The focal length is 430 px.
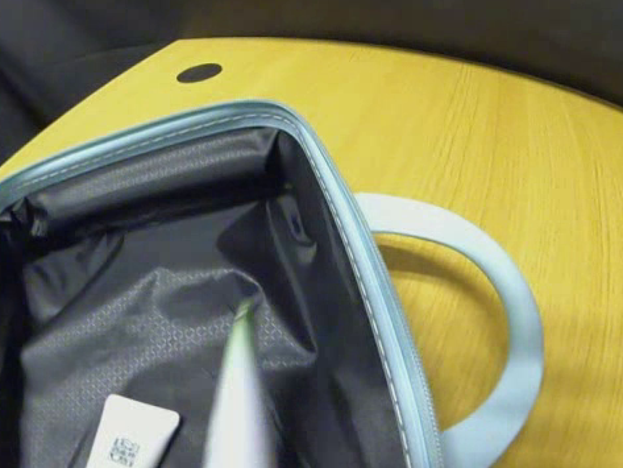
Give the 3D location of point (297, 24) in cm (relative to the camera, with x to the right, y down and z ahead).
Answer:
(-0.1, -31.0, 48.9)

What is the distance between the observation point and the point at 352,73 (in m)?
0.461

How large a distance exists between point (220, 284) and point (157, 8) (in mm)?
528

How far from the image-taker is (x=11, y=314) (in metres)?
0.207

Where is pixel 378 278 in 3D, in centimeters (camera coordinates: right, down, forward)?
(2.7, 1.9, 16.7)

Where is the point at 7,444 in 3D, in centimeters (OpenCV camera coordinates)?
(-16.1, 12.6, 15.6)

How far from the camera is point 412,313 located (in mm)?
242

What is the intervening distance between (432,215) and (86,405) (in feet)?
0.697

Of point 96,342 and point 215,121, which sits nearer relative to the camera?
point 96,342

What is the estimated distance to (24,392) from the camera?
0.183 m

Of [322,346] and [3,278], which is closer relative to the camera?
[322,346]

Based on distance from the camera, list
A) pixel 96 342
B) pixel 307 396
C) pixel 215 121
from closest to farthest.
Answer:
pixel 307 396
pixel 96 342
pixel 215 121

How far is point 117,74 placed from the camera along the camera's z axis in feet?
2.153

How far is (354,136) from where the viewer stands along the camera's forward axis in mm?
368

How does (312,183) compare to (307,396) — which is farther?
(312,183)

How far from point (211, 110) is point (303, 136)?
6.5cm

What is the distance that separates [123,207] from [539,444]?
302mm

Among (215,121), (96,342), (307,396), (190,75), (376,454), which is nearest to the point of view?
(376,454)

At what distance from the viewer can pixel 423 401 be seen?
0.129m

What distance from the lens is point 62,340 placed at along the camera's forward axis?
0.208 m

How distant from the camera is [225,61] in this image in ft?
1.706

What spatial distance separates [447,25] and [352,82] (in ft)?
0.478

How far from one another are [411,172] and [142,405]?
0.269m
